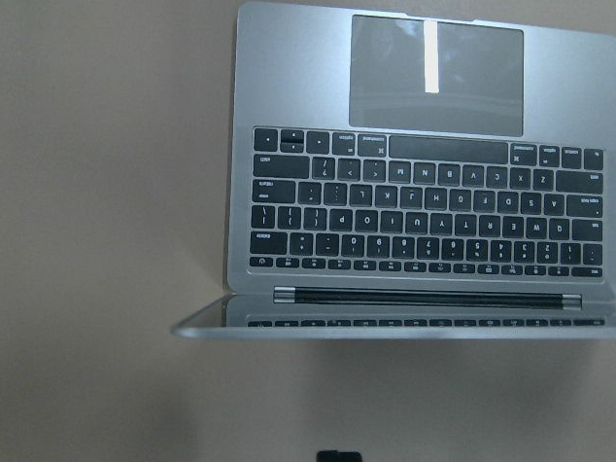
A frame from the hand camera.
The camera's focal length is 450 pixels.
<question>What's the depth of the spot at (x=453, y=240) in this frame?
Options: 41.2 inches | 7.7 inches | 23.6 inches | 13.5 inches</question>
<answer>13.5 inches</answer>
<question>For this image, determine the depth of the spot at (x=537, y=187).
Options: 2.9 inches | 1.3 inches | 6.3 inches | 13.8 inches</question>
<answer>13.8 inches</answer>
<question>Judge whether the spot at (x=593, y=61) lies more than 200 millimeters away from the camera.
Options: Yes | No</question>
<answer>Yes</answer>
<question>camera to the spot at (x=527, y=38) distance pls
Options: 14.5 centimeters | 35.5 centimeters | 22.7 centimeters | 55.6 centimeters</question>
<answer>35.5 centimeters</answer>
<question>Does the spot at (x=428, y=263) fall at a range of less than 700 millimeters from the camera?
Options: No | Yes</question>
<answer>Yes</answer>
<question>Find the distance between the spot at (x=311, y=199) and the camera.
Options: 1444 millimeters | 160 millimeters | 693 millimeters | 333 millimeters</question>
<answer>333 millimeters</answer>
